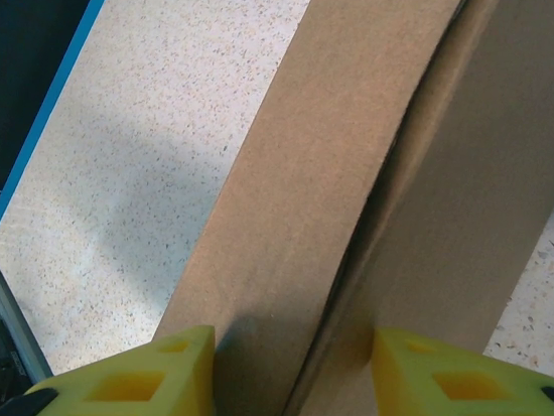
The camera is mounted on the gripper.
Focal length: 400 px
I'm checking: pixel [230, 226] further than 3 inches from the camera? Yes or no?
Yes
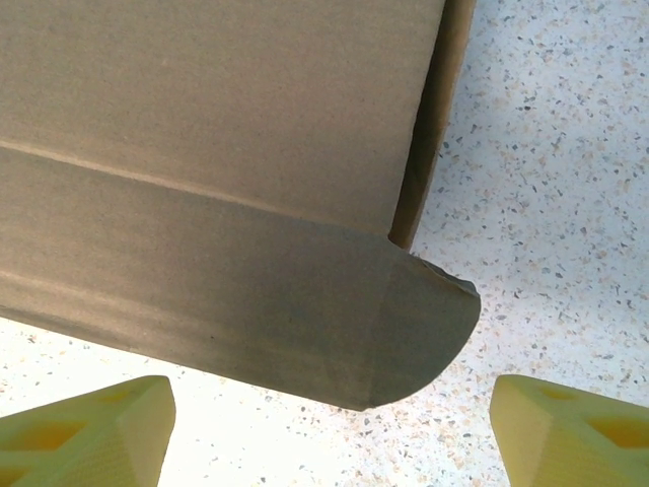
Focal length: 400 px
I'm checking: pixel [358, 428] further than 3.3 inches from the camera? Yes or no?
Yes
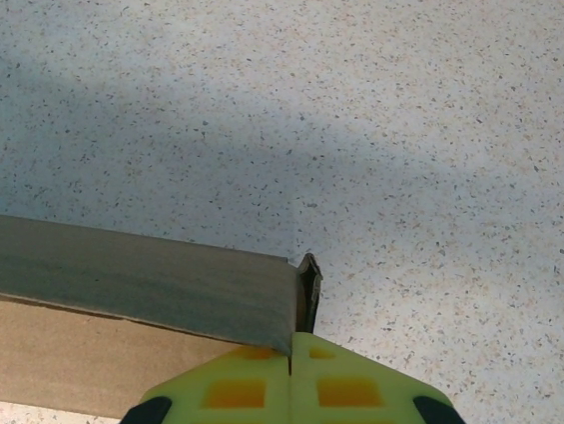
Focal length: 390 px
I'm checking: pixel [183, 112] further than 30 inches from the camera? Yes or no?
No
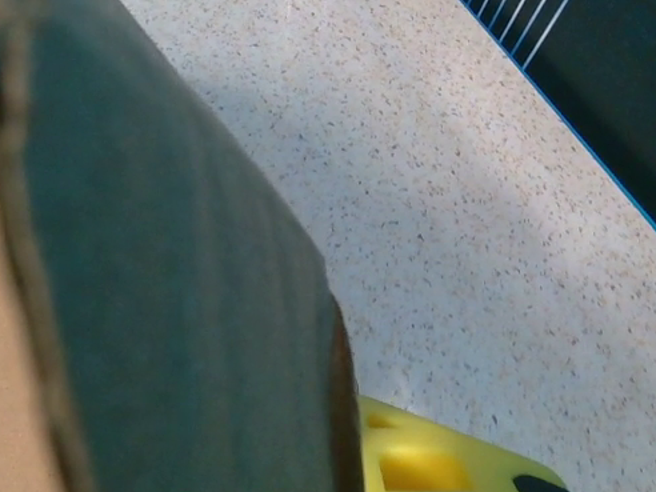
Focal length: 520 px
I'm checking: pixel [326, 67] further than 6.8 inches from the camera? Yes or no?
Yes
